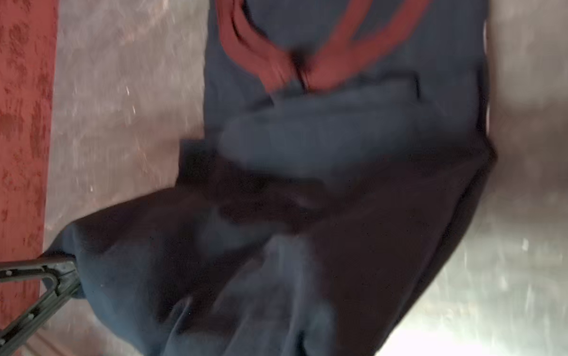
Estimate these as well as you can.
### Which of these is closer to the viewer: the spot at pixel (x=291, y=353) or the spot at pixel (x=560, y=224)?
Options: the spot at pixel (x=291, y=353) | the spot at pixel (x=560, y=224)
the spot at pixel (x=291, y=353)

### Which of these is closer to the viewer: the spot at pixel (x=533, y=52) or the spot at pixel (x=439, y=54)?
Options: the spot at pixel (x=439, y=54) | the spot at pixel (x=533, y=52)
the spot at pixel (x=533, y=52)

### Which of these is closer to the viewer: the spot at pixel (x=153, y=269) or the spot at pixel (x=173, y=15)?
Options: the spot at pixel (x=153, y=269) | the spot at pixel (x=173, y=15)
the spot at pixel (x=153, y=269)

